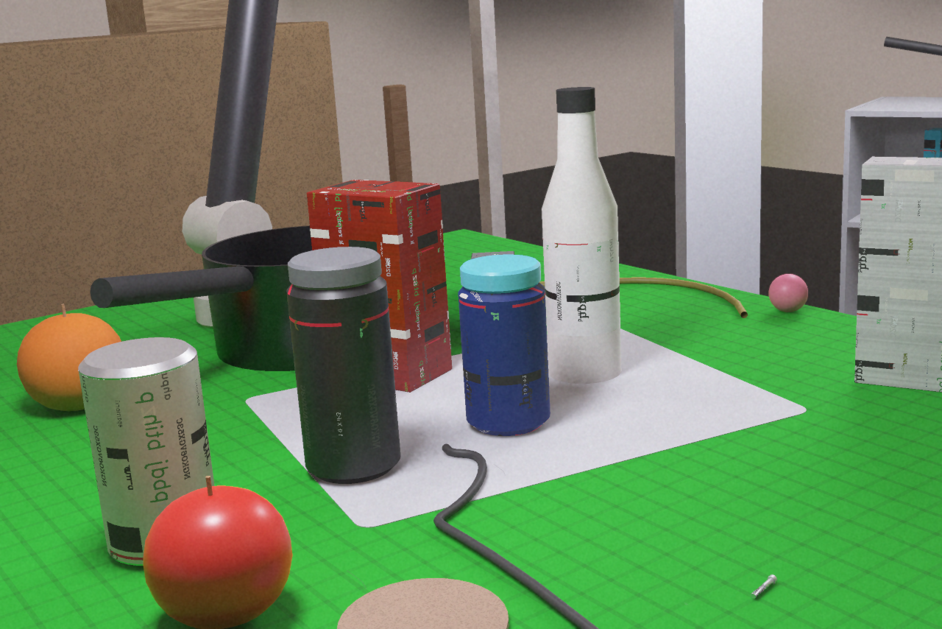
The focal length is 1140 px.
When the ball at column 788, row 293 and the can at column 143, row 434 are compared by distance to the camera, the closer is the can.
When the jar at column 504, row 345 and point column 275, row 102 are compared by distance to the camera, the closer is the jar at column 504, row 345.
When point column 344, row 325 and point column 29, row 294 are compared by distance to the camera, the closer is point column 344, row 325.
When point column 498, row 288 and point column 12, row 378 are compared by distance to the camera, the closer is point column 498, row 288.
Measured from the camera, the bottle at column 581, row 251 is 34.9 inches away.
